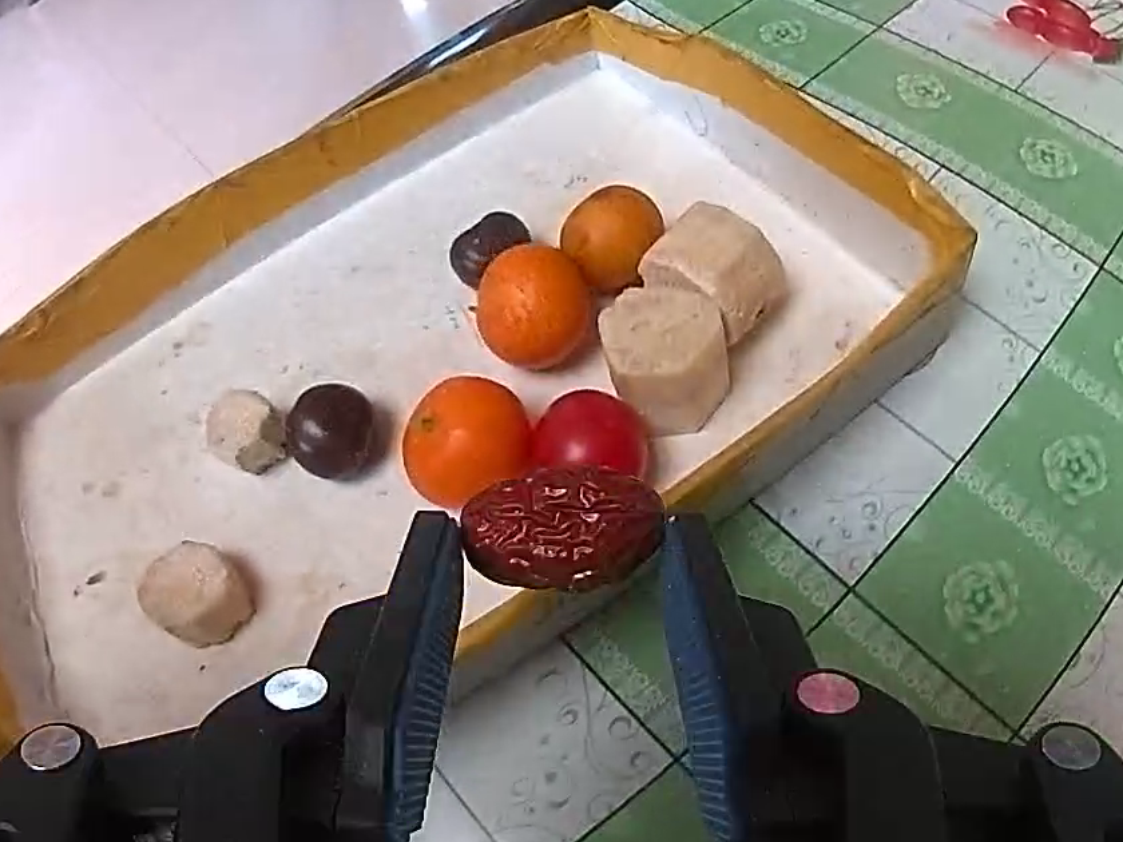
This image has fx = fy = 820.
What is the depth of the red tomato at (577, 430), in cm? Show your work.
Actual size ≈ 2.9 cm
Endpoints: (533, 424), (651, 440)
Size in pixels = √((651 - 533)² + (440 - 424)²) = 119 px
Distance = focal length × actual size / size in pixels = 820 × 2.9 / 119 = 20.0 cm
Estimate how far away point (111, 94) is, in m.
1.97
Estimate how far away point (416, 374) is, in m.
0.25
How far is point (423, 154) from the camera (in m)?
0.30
